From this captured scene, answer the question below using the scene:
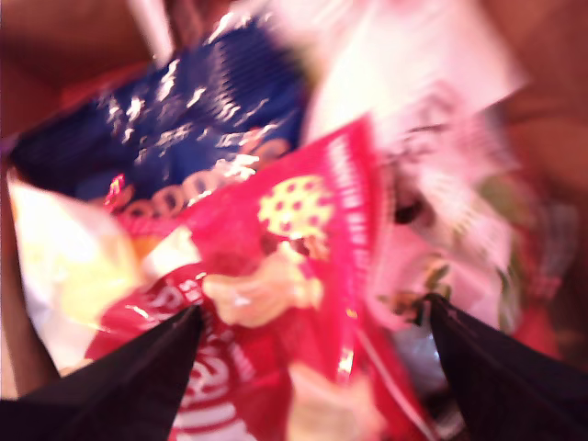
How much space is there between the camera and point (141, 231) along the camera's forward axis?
13.0 centimetres

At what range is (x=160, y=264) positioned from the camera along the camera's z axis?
12.5 cm

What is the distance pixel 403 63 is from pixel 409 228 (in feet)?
0.166

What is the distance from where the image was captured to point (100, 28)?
6.36 inches

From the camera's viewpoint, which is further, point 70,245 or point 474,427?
point 70,245

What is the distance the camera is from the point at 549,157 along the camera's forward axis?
6.55 inches

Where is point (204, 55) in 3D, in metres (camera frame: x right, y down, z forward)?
(-0.031, -0.054, 0.134)

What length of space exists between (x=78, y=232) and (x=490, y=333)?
4.75 inches

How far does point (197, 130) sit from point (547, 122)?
13.6 cm

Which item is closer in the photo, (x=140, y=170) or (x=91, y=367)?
(x=91, y=367)

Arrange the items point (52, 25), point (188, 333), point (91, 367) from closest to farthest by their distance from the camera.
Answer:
point (91, 367)
point (188, 333)
point (52, 25)

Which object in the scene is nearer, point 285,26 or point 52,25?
point 285,26

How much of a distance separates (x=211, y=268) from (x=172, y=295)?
0.59 inches

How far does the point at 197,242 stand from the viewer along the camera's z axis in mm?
123

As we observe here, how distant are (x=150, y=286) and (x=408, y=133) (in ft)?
0.295

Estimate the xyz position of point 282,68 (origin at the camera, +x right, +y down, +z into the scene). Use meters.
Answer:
(-0.006, -0.049, 0.131)

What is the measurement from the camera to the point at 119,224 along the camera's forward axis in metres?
0.132

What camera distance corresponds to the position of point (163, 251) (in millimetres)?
126

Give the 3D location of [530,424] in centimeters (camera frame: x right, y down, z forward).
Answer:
(4.6, 4.0, 8.4)

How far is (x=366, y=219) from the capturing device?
0.116 metres

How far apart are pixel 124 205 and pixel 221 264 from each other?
0.042m

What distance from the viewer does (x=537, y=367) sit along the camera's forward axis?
8.7cm

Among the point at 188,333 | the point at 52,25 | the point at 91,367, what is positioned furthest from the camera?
the point at 52,25
